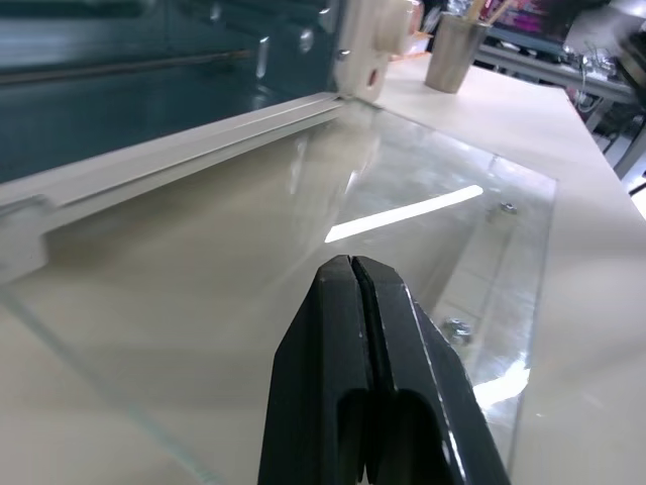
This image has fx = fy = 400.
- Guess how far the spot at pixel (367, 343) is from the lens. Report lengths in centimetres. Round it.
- It's roughly 6 cm from the lens.
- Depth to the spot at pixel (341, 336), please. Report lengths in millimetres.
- 65 mm, roughly.
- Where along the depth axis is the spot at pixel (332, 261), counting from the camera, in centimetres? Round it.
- That's 9 cm.
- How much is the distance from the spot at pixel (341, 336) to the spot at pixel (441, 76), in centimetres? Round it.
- Best guess: 56 cm.
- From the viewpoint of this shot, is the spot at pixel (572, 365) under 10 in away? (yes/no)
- Yes.
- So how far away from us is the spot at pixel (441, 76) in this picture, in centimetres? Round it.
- It's 55 cm away.
